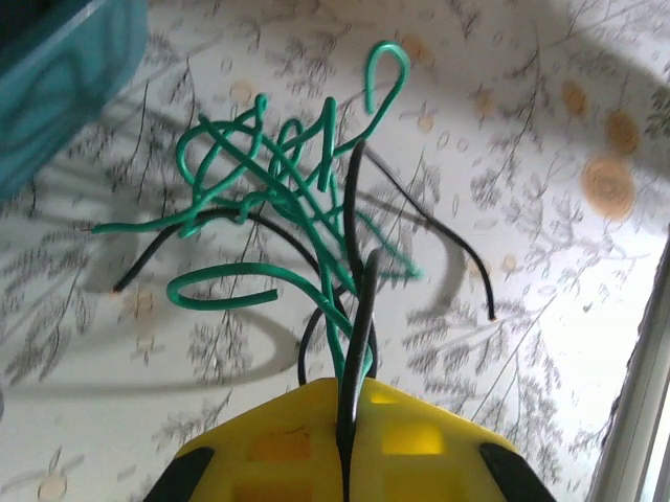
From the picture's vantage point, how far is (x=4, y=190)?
5.21 inches

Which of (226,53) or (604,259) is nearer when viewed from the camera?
(226,53)

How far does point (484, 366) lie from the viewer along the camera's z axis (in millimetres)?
187

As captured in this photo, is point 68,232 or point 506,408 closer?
point 68,232

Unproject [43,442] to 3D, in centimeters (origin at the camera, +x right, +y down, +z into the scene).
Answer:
(-9.6, 6.3, 13.2)

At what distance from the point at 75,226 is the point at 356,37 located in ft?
0.49

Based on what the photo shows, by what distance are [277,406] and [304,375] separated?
86 millimetres

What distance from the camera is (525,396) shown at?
0.625ft

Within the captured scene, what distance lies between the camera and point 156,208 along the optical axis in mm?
156

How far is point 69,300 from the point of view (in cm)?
14.1

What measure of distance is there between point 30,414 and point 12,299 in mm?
39

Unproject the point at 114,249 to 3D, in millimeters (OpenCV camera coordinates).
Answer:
(-82, -1, 149)

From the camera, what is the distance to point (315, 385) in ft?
0.28

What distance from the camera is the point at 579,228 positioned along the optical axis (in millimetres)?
220

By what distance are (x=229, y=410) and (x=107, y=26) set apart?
131 mm

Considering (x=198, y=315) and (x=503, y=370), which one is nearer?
(x=198, y=315)

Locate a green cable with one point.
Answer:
(284, 178)

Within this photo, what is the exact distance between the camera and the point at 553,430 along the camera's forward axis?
0.630 feet

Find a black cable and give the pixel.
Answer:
(366, 282)
